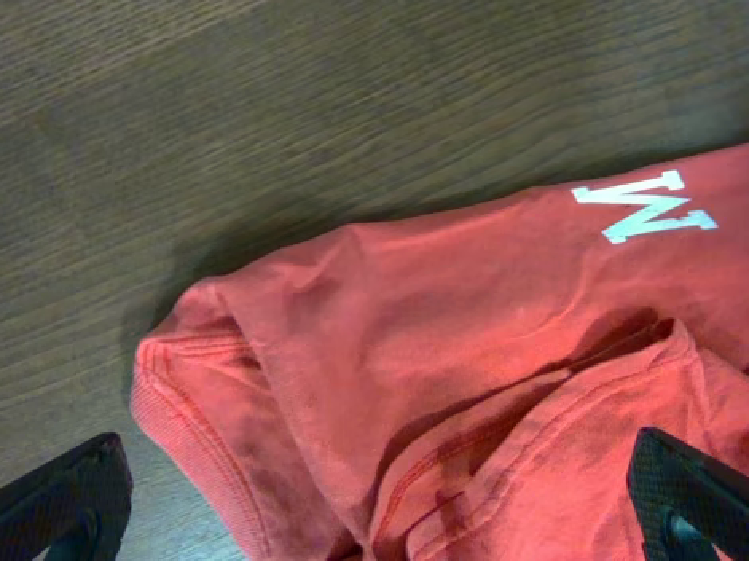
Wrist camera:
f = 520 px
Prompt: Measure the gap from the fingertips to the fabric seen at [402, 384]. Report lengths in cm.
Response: 11.2 centimeters in a straight line.

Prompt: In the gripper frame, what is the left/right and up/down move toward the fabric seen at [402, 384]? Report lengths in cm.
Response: You'd move 0.8 centimeters to the right and 5.8 centimeters down.

